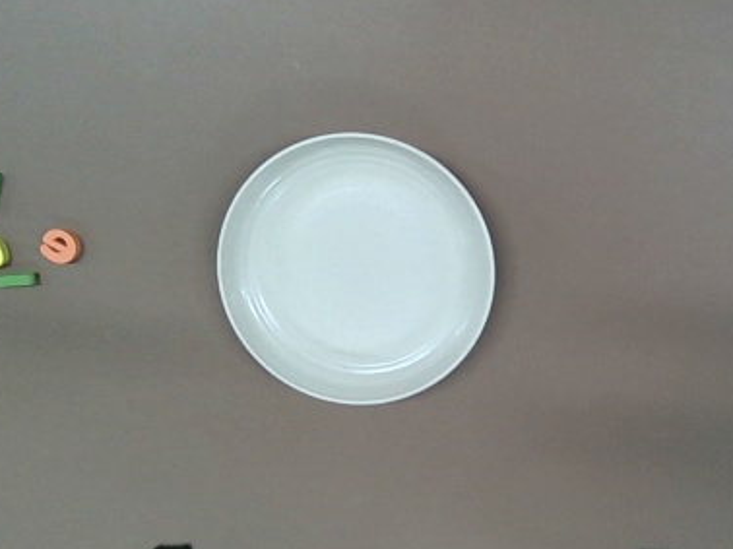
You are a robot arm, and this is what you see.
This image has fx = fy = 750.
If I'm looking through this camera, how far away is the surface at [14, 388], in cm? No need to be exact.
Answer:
63cm
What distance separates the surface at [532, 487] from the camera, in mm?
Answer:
587mm
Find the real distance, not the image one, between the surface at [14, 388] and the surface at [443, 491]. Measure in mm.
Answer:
349mm
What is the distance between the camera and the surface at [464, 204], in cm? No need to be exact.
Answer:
53cm
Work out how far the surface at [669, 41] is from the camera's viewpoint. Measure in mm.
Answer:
501mm
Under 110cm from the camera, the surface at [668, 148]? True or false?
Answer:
True
